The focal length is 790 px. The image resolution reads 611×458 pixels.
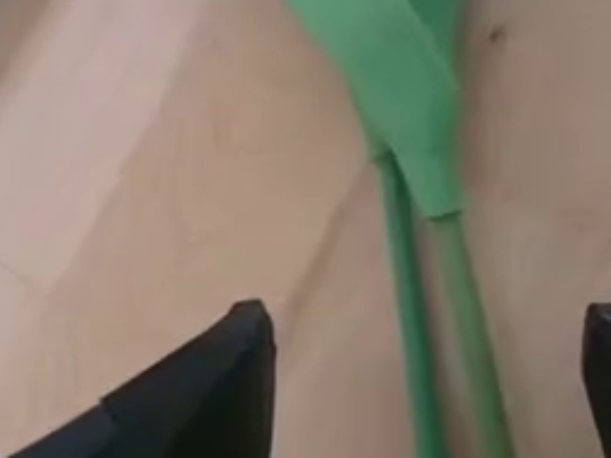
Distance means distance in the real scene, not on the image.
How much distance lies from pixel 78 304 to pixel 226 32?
0.064 m

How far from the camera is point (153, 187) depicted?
0.163 m

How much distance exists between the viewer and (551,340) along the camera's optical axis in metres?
0.124

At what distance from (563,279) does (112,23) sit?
0.115 meters

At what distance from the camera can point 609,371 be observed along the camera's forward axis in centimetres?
10.3

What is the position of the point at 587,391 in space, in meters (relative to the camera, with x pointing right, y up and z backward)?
(0.041, -0.023, -0.111)

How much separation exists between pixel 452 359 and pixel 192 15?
0.093 metres

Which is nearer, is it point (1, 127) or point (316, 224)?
point (316, 224)

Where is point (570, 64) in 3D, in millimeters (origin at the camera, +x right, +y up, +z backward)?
(47, 29, -135)

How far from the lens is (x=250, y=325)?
98 millimetres

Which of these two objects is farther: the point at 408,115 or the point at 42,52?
the point at 42,52

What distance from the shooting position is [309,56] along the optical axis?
15.7 cm

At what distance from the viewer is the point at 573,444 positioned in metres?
0.119

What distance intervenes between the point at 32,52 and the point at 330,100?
0.078 metres

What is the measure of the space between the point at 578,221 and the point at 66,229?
10.4 cm

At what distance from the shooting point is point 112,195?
16.7cm

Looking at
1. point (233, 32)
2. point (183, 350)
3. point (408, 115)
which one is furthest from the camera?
point (233, 32)

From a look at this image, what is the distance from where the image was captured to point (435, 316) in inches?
5.22

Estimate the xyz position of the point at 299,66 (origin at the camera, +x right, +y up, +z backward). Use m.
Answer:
(-0.001, 0.032, -0.157)

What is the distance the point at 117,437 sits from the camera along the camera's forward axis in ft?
0.231

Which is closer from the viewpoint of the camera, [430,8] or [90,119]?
[430,8]

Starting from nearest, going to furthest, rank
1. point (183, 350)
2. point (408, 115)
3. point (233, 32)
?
point (183, 350) → point (408, 115) → point (233, 32)

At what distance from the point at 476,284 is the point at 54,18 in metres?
0.119
